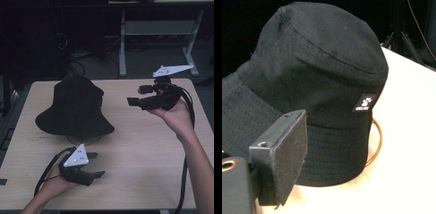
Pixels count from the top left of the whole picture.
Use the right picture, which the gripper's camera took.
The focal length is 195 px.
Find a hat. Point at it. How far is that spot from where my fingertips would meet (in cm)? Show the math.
Where the fingertips would meet: pixel (369, 118), depth: about 11.2 cm
Hat: pixel (316, 76), depth: about 19.3 cm
Ahead = object depth - fingertip depth = 19.3 - 11.2 = 8.1 cm
Right of the fingertips: about -4.5 cm
Down from the fingertips: about -3.7 cm
Total distance = sqrt(ahead^2 + right^2 + down^2) = sqrt(8.1^2 + (-4.5)^2 + (-3.7)^2) = 10.0 cm
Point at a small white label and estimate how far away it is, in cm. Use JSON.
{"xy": [364, 103], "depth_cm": 24.6}
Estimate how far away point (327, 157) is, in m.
0.230
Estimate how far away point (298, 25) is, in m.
0.192
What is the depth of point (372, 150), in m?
0.367
